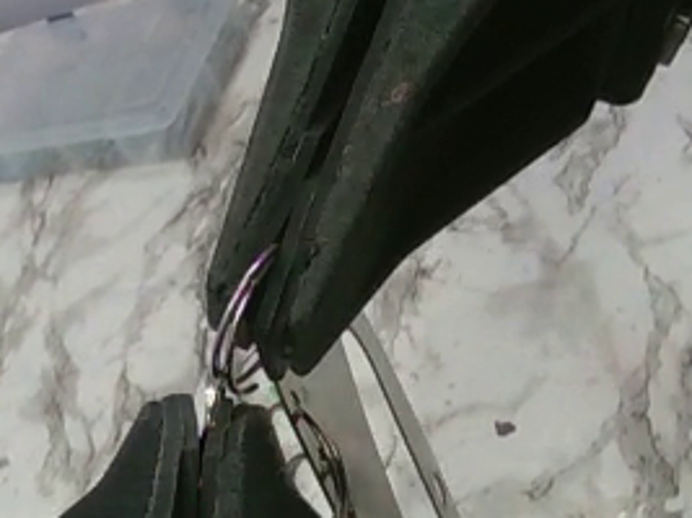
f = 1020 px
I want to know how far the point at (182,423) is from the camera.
I'd estimate 13.4cm.
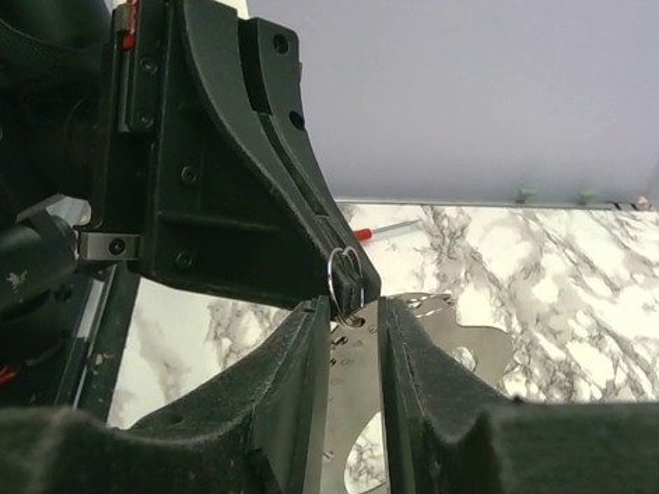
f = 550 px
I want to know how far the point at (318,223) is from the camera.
I'd estimate 17.2cm.
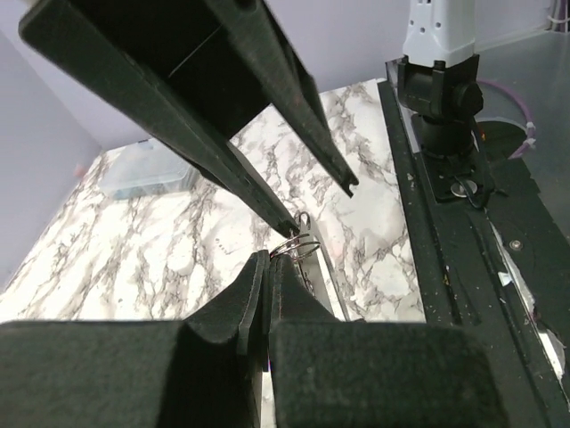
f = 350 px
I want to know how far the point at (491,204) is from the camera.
I'd estimate 41.7cm.
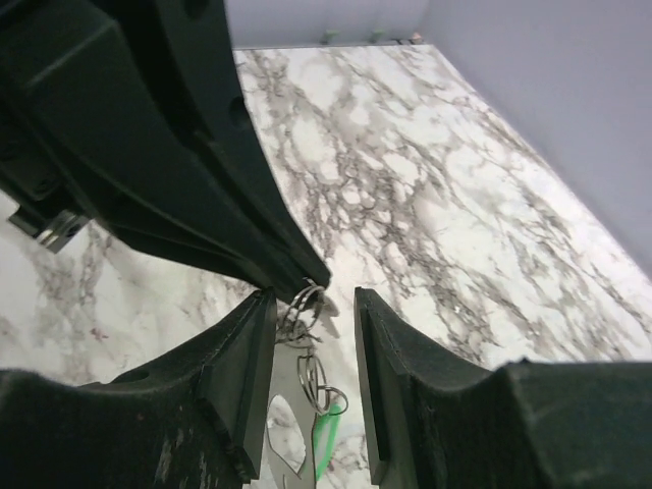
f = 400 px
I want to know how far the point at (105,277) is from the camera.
I'd estimate 34.1cm.
